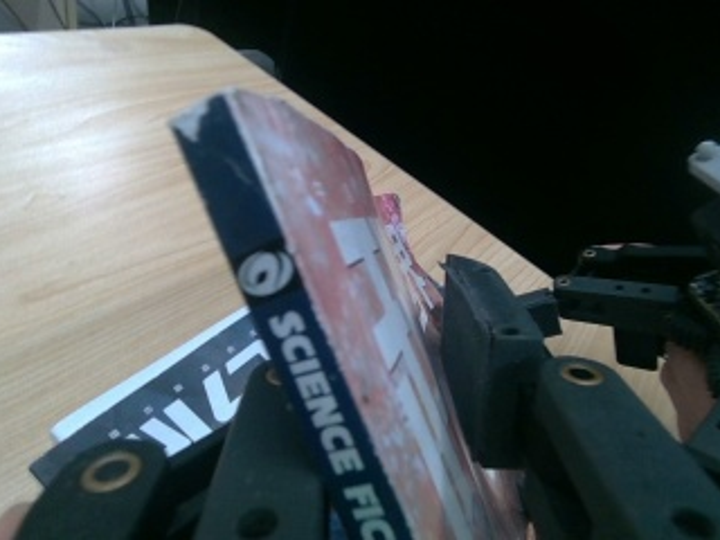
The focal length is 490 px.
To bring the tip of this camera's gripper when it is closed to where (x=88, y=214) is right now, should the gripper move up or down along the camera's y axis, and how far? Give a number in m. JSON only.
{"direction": "up", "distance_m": 0.036}

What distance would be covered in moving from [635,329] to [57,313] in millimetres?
249

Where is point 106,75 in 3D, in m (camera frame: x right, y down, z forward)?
(-0.188, -0.144, 0.356)

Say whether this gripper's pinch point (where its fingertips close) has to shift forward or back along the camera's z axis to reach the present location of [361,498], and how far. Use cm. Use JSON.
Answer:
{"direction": "back", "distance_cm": 5.8}

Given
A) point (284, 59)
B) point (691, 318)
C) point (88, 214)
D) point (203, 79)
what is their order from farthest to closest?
point (284, 59) > point (203, 79) > point (88, 214) > point (691, 318)

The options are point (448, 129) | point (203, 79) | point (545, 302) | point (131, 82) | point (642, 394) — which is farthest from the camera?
point (448, 129)

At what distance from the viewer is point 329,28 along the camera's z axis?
1.271 metres

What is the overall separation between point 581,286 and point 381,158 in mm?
222

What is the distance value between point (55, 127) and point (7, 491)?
0.225m

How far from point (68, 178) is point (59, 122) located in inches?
2.25

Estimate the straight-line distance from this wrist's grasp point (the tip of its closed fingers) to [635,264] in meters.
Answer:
0.152

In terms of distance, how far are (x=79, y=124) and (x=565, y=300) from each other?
0.304 meters

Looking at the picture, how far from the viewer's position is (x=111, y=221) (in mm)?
259

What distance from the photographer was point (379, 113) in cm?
121.0

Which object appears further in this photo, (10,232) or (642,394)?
(642,394)

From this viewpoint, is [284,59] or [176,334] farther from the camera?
[284,59]

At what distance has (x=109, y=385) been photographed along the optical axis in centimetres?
19.8

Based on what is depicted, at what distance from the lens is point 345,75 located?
50.12 inches

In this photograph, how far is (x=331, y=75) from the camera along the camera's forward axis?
1.315 meters

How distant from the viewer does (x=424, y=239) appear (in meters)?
0.338

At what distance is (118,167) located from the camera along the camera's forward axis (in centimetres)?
29.1

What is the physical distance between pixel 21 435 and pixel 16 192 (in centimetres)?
13.9

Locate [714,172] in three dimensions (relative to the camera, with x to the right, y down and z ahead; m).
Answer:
(0.112, -0.031, 0.154)

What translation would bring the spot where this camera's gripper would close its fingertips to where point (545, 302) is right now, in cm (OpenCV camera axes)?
(7.2, 0.8, 10.2)

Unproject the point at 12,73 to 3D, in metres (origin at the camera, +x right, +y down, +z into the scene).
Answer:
(-0.233, -0.132, 0.321)

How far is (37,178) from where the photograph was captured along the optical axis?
0.263 meters

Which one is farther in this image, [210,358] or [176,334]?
[176,334]
